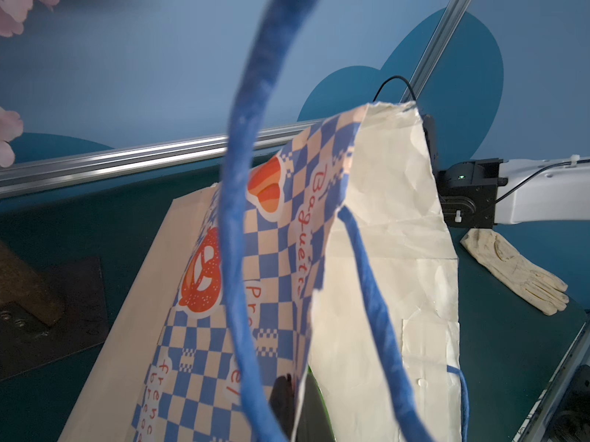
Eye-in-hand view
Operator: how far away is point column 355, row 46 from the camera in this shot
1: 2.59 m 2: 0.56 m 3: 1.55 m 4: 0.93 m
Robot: 2
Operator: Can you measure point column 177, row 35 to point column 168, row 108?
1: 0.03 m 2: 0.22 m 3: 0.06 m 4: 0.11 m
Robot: 4
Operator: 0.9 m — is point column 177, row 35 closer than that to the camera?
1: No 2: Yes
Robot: 2
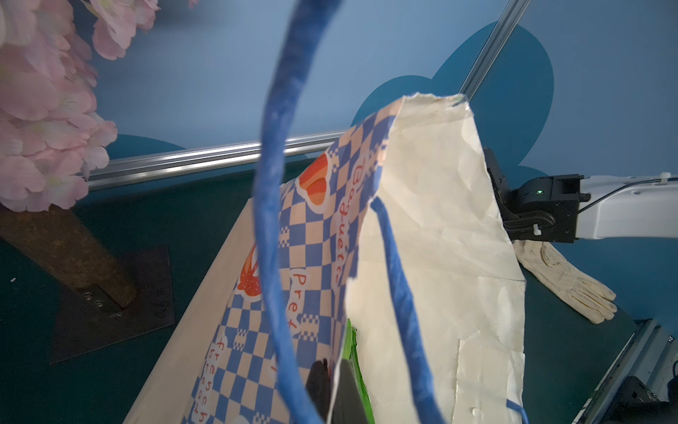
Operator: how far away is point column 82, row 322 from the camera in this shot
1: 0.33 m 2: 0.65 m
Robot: 1
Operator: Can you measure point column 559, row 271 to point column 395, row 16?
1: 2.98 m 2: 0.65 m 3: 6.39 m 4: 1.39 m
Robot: 2
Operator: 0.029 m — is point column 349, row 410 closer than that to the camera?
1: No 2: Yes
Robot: 1
